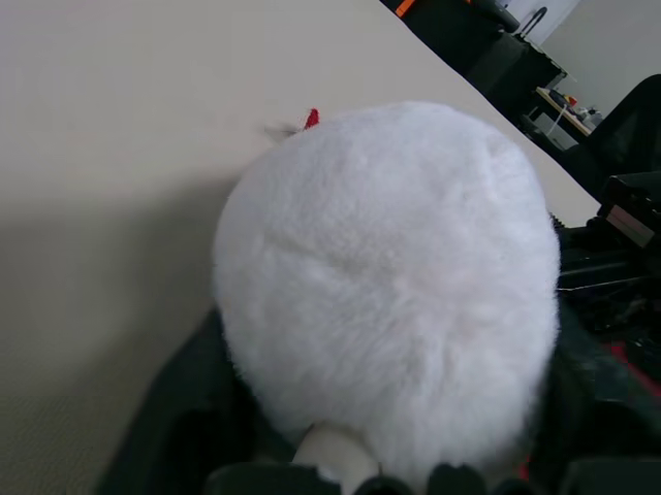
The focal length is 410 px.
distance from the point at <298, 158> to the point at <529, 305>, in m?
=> 0.045 m.
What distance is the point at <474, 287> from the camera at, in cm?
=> 6.2 cm.
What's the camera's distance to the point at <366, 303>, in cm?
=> 6.0 cm.
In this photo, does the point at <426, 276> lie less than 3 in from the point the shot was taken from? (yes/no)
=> Yes.
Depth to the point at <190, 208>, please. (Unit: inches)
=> 5.3 in.
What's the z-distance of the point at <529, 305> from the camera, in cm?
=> 6.4 cm.
